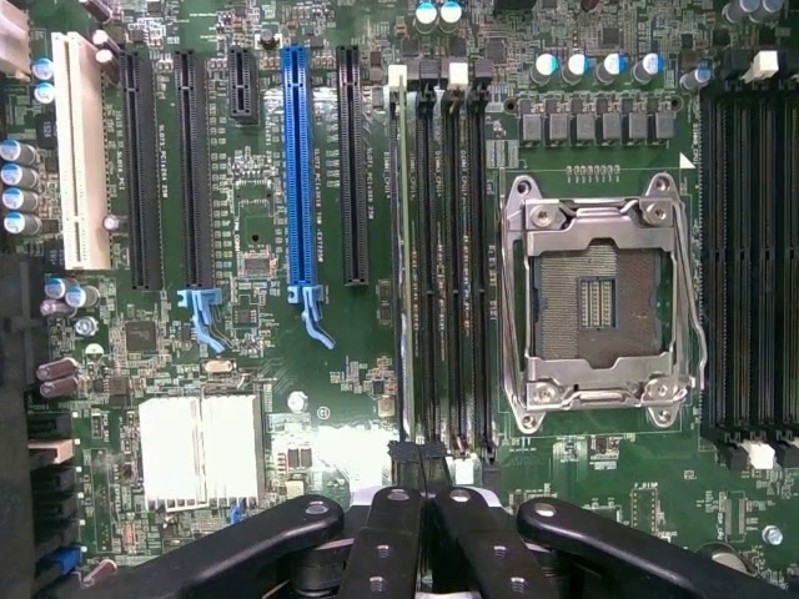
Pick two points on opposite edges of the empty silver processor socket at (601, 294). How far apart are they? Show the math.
Physical size ≈ 8.4 cm
Opposite edges: (598, 197), (605, 408)
Apparent size = √((605 - 598)² + (408 - 197)²) = 211 px
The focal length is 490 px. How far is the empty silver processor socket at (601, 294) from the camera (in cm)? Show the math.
Depth = focal length · physical size / apparent size = 490 · 8.4 / 211 = 19.5 cm
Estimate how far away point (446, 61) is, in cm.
18.8
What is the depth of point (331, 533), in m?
0.094
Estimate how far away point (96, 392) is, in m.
0.196
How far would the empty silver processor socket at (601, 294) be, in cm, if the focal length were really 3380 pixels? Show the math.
Depth = focal length · physical size / apparent size = 3380 · 8.4 / 211 = 134.6 cm
